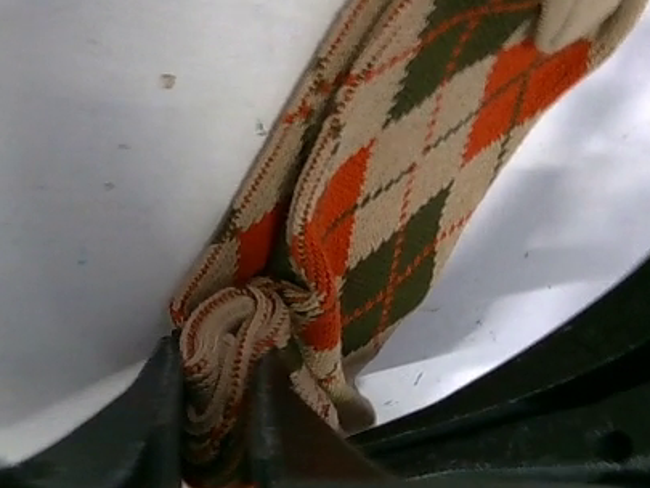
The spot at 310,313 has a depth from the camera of 0.156 meters.
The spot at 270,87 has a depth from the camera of 0.133 meters.
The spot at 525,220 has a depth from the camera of 0.237 meters.
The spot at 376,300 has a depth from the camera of 0.186 meters.
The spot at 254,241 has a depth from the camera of 0.148 meters.
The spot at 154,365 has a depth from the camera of 0.120 meters.
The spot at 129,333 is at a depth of 0.142 meters.
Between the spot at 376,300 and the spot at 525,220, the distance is 0.081 meters.
